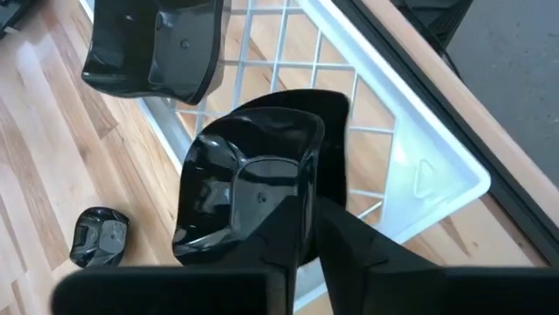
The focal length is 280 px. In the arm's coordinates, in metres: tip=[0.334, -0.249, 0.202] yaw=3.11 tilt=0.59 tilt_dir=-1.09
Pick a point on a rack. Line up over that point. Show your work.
Rack: at (410, 189)
Going straight down, the gripper lands at: (349, 203)
Error right in the image ≈ 0.044 m
Error up in the image ≈ 0.008 m
Image right, in the arm's axes = (cos(yaw), sin(yaw)) = (cos(3.11), sin(3.11)) = (-1.000, 0.032)
Image up, in the arm's axes = (-sin(yaw), cos(yaw)) = (-0.032, -1.000)
Move = error right * image right + error up * image up = 0.044 * (-1.000, 0.032) + 0.008 * (-0.032, -1.000) = (-0.044, -0.007) m
Target = tip + move = (0.334, -0.249) + (-0.044, -0.007) = (0.290, -0.256) m
Distance to move = sqrt((-0.044)^2 + (-0.007)^2) = 0.045 m
Lined up before the move (within 0.02 m)? 0.045 >= 0.02, so no
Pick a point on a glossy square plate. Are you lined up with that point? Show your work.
Glossy square plate: at (249, 189)
Going straight down, the gripper lands at: (349, 203)
Error right in the image ≈ -0.025 m
Error up in the image ≈ 0.007 m
Image right, in the arm's axes = (cos(yaw), sin(yaw)) = (cos(3.11), sin(3.11)) = (-1.000, 0.032)
Image up, in the arm's axes = (-sin(yaw), cos(yaw)) = (-0.032, -1.000)
Move = error right * image right + error up * image up = -0.025 * (-1.000, 0.032) + 0.007 * (-0.032, -1.000) = (0.025, -0.008) m
Target = tip + move = (0.334, -0.249) + (0.025, -0.008) = (0.359, -0.257) m
Distance to move = sqrt(0.025^2 + (-0.008)^2) = 0.026 m
Lined up (within 0.02 m)? 0.026 >= 0.02, so no
